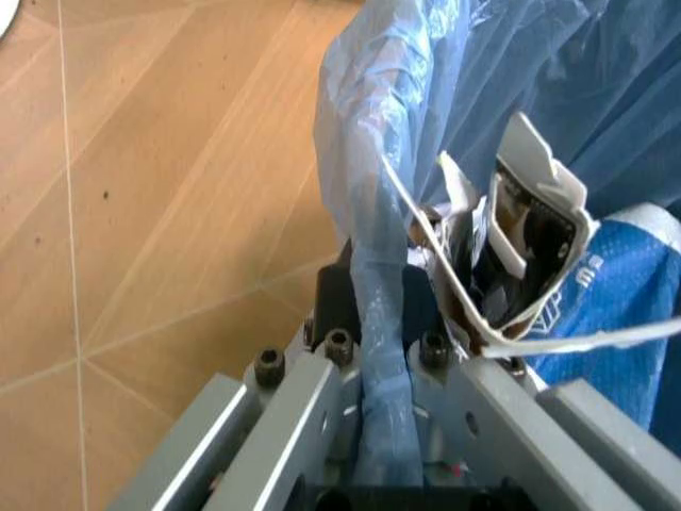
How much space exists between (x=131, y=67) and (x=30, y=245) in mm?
233

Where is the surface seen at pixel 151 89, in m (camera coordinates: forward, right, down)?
(0.498, -0.270, -0.181)

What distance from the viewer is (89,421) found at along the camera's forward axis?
35.6 centimetres

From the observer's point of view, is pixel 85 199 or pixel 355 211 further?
pixel 85 199

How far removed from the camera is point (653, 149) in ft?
0.606

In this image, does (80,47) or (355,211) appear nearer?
(355,211)

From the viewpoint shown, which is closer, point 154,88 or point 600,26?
point 600,26

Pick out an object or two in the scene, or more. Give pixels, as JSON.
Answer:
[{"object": "garbage", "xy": [522, 249]}]

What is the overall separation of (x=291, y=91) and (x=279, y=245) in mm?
197

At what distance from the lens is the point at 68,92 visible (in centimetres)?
48.2

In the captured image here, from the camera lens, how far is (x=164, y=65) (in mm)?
516

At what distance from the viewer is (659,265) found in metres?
0.171

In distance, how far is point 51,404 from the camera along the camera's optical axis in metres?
0.357

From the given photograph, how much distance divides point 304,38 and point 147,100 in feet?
0.826

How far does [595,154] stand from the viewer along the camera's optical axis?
0.650 feet

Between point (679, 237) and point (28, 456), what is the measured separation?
53.2cm

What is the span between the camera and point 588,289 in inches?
6.70

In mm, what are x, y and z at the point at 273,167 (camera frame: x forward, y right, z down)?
(475, -87, -91)
